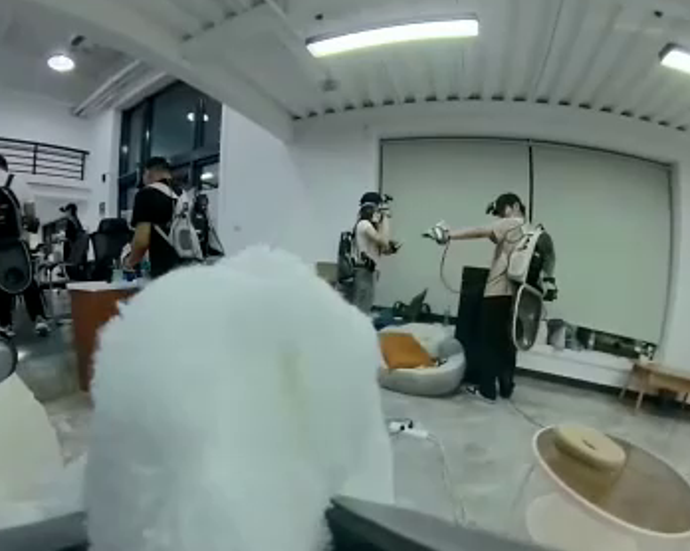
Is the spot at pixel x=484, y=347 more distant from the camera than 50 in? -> Yep.
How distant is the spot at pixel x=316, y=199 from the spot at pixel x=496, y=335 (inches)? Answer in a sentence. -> Measured in 3D, the distance from the spot at pixel x=496, y=335 to the spot at pixel x=316, y=199 is 106.5 in.
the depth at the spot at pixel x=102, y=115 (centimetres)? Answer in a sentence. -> From where the picture was taken, the spot at pixel x=102, y=115 is about 578.9 cm away.
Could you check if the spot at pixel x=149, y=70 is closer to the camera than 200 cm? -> Nope.
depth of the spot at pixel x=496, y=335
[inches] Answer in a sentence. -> The estimated depth of the spot at pixel x=496, y=335 from the camera is 100.6 in.
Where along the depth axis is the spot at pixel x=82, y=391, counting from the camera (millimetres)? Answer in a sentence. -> The spot at pixel x=82, y=391 appears at a camera distance of 1459 mm.
